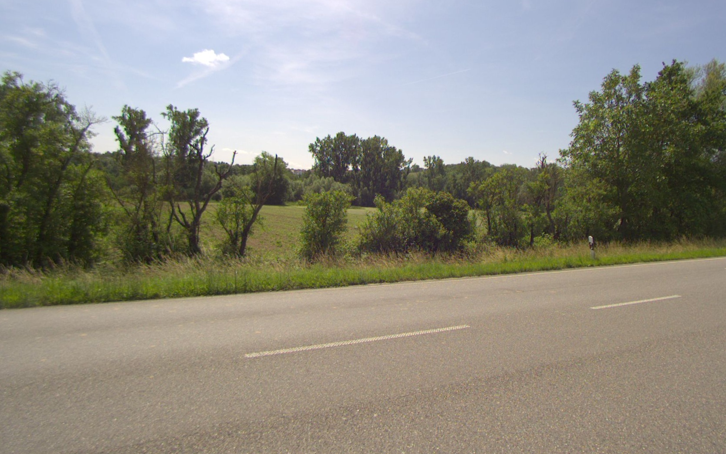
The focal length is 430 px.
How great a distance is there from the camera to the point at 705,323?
20.2 ft

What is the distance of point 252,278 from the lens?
9147mm

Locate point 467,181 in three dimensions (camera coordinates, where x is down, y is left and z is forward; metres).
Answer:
(-2.48, -6.03, 24.29)

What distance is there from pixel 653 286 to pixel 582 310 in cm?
372

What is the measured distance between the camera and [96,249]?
55.3ft

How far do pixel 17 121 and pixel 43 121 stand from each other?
1.17m

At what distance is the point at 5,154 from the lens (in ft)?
49.5

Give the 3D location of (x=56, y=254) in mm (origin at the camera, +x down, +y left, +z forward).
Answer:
(807, 9448, 13830)

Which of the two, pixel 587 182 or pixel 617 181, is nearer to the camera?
pixel 587 182

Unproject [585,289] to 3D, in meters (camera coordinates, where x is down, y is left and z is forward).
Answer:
(1.31, -4.85, 9.13)

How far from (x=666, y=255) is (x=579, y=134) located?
16369mm

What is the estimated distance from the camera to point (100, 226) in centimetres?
1621

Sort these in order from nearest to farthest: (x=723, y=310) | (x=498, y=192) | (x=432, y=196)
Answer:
(x=723, y=310), (x=432, y=196), (x=498, y=192)

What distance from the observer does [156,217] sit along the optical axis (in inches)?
600

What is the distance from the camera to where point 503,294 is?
8378 millimetres

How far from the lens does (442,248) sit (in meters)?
18.4

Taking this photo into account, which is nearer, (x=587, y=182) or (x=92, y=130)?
(x=92, y=130)

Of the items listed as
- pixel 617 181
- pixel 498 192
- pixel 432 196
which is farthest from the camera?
pixel 617 181

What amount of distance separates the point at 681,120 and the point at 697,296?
24.4 m

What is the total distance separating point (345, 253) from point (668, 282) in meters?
11.2

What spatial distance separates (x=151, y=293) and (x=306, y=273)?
3130 millimetres

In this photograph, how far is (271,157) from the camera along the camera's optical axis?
1659 cm

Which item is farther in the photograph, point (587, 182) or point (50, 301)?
point (587, 182)
